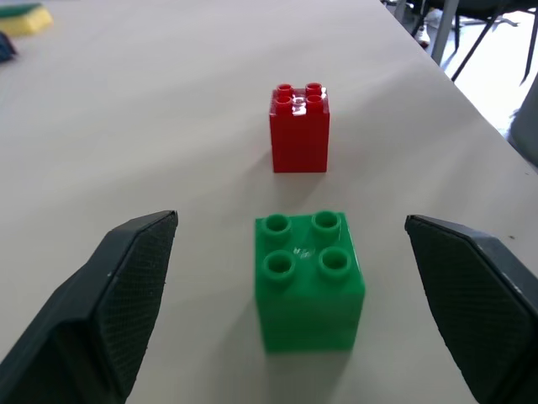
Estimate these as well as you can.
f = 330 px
What does the green cube at pixel (308, 279) measure across? (Unit: cm) No need to be exact. Leave out the unit.
3
Width across the red cube at pixel (300, 128), please. (Unit: cm) No need to be exact. Leave out the unit.
3
Which is the far one, the green cube at pixel (308, 279) or the red cube at pixel (300, 128)?
red cube
If you measured the green cube at pixel (308, 279) with a tape, what would you get along its longest side? (Unit: cm) No need to be exact. Leave out the unit.
5
Quick question, how long is the red cube at pixel (300, 128)? (Unit: cm) No need to be exact. Leave out the unit.
5
